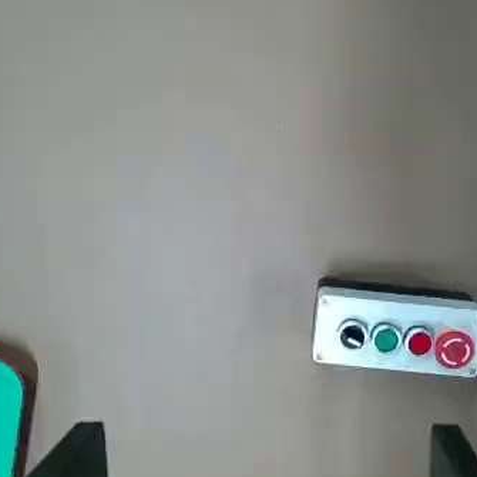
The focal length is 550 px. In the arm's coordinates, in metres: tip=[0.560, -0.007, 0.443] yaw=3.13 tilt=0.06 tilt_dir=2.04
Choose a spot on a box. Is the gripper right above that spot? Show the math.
Box: pixel (399, 329)
Spot straight below the gripper: (288, 225)
Gap right in the image ~ 0.109 m
Gap up in the image ~ -0.096 m
Image right, in the arm's axes = (cos(yaw), sin(yaw)) = (cos(3.13), sin(3.13)) = (-1.000, 0.012)
Image up, in the arm's axes = (-sin(yaw), cos(yaw)) = (-0.012, -1.000)
Move = gap right * image right + gap up * image up = 0.109 * (-1.000, 0.012) + (-0.096) * (-0.012, -1.000) = (-0.108, 0.097) m
Goal = tip + move = (0.560, -0.007) + (-0.108, 0.097) = (0.452, 0.090) m
Distance to move = sqrt((-0.108)**2 + 0.097**2) = 0.145 m
Lined up (within 0.02 m)? 0.145 >= 0.02, so no
